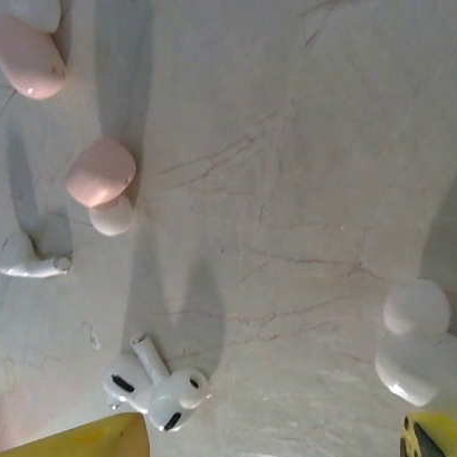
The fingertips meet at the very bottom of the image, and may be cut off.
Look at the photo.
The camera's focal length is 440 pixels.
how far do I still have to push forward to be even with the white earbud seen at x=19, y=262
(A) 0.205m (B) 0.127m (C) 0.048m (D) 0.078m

D

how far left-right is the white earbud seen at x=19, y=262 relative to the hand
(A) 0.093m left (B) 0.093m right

A

